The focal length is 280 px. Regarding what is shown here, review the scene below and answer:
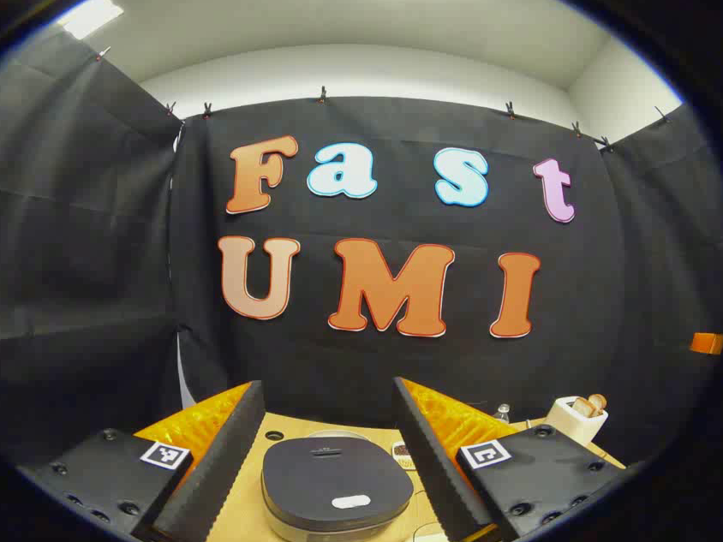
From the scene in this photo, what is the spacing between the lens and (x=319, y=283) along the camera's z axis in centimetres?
84.3

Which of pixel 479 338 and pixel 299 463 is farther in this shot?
pixel 479 338

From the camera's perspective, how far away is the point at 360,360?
2.725 ft

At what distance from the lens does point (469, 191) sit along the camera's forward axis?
2.675 feet

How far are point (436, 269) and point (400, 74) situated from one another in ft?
3.11

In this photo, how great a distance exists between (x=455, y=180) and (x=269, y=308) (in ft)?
2.59

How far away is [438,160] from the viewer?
827 mm

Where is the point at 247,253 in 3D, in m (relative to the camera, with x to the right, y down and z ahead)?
(-0.388, -0.070, 0.878)

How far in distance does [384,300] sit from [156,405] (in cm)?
98.1

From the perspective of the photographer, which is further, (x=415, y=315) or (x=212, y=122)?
(x=212, y=122)

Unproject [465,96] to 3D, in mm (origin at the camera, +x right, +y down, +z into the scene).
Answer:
(470, -812, 862)

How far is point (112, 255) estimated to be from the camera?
1.941 feet

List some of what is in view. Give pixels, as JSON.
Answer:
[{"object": "rice cooker", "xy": [337, 490]}]

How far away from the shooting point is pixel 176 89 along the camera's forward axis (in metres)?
0.87

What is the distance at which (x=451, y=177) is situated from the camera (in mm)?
822

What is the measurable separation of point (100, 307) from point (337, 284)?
761 millimetres

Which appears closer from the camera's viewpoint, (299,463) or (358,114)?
(299,463)

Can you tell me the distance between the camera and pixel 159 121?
0.73 metres
